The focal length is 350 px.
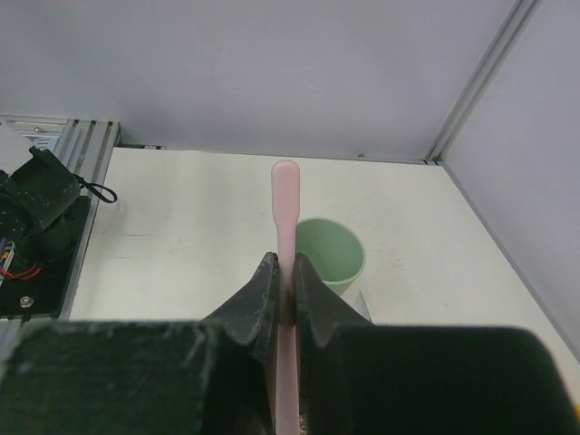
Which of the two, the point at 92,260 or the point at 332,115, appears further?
the point at 332,115

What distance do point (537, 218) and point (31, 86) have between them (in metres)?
0.922

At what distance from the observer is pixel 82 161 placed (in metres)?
0.599

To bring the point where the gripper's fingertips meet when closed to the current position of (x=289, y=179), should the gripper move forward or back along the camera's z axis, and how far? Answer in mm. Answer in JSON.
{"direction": "back", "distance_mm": 28}

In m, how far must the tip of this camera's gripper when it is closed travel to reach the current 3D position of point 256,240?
0.411

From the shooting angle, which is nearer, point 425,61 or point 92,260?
point 92,260

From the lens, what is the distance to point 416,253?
61.1 cm

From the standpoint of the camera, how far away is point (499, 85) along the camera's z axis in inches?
27.64

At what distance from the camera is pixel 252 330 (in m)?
0.071

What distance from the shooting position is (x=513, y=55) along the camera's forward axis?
673mm

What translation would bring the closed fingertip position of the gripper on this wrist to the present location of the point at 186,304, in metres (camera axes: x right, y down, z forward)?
(-0.136, 0.093, 0.311)

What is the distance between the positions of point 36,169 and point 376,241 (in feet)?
1.613

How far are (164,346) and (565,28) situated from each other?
790 mm

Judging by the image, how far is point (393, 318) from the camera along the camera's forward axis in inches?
20.12

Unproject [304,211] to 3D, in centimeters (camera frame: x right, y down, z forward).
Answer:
(2.4, -1.5, 62.5)

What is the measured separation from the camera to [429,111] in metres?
0.794

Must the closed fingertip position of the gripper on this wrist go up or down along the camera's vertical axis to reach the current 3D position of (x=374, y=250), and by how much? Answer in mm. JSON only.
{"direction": "down", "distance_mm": 34}

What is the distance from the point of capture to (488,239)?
0.675 metres

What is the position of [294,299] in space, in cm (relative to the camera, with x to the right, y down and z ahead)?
(0.1, 2.8, 12.5)

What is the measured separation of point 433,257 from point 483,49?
1.446ft

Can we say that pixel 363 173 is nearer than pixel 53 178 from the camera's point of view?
No

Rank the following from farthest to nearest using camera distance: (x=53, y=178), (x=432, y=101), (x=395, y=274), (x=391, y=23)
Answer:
(x=432, y=101), (x=391, y=23), (x=395, y=274), (x=53, y=178)

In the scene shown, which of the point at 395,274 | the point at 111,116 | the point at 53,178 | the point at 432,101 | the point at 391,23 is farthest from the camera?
the point at 432,101

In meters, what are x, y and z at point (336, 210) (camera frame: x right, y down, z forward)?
(0.082, -0.017, 0.642)

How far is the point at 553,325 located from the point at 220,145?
0.700 meters

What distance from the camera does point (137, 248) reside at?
50.3 cm

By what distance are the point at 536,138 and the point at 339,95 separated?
14.62 inches
